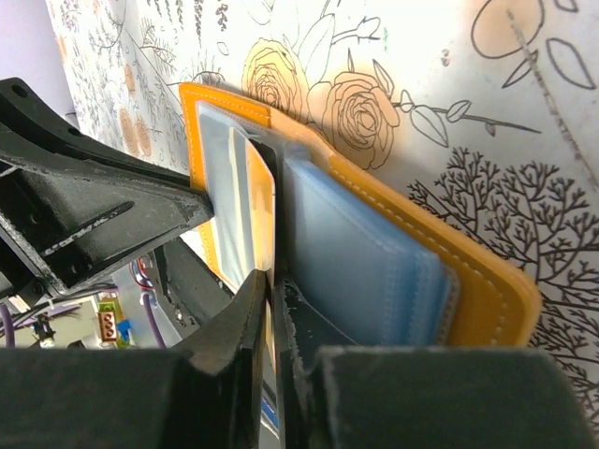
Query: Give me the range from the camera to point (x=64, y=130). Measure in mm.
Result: 193 mm
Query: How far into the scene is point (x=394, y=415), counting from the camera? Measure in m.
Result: 0.031 m
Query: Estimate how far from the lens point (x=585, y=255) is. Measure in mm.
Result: 75 mm
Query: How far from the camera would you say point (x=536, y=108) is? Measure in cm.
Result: 7.4 cm
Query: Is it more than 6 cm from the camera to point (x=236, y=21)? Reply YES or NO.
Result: YES
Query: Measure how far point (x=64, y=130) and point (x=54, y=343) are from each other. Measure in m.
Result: 1.286 m
